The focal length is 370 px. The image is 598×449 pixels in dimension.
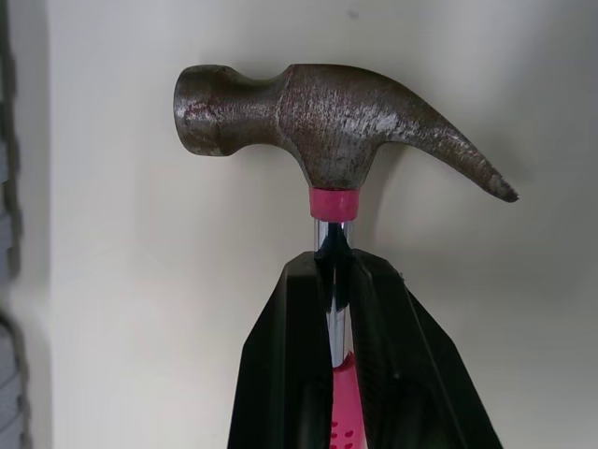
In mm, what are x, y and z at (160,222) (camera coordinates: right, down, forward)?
(-43, -1, 114)

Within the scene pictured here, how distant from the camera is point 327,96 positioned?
78mm

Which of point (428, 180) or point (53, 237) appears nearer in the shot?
point (428, 180)

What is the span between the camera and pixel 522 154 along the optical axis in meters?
0.09

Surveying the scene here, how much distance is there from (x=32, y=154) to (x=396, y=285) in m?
0.12

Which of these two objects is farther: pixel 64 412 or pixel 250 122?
pixel 64 412

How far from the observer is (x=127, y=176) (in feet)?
0.37

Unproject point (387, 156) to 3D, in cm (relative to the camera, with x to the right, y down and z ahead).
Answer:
(2.3, -1.8, 9.4)

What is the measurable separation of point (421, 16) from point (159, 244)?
0.316 feet

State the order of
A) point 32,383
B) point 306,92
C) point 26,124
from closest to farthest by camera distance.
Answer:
point 306,92 < point 26,124 < point 32,383

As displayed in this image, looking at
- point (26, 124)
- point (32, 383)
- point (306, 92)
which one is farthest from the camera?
point (32, 383)

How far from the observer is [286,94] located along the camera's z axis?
80mm

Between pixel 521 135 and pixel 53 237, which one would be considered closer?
pixel 521 135

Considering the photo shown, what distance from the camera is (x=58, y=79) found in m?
0.10

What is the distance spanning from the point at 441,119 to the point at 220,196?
0.203 ft

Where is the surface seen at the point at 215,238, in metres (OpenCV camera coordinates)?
(-0.025, 0.004, 0.112)

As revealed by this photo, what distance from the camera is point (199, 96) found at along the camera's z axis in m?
0.08

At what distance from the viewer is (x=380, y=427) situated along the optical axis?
0.07m

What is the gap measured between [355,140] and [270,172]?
3.0 cm

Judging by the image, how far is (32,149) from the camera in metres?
0.12

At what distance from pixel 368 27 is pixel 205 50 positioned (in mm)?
42

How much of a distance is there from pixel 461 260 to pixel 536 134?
35 mm

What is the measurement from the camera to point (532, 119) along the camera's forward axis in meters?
0.08
